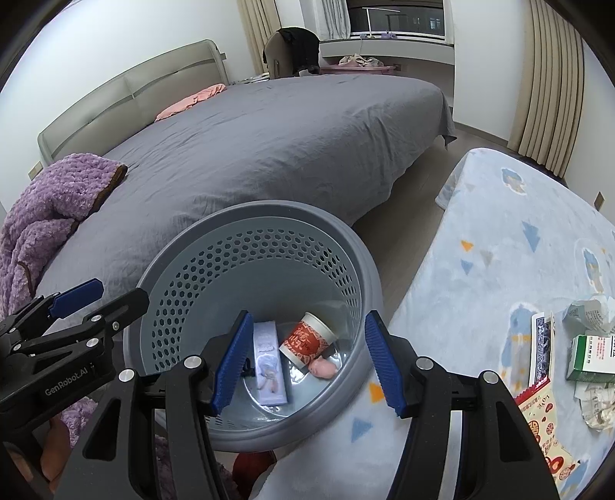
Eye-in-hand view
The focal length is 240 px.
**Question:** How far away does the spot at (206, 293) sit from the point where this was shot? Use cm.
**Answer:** Estimated at 32.1 centimeters.

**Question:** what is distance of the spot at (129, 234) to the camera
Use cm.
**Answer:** Roughly 29.0 centimeters.

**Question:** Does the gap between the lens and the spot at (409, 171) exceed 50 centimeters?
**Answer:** yes

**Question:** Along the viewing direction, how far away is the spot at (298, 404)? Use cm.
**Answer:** Close to 33.9 centimeters.

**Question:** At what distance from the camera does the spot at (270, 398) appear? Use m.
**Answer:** 0.328 meters, roughly.

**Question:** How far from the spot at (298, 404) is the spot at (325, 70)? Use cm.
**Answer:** I'd say 257.6 centimeters.

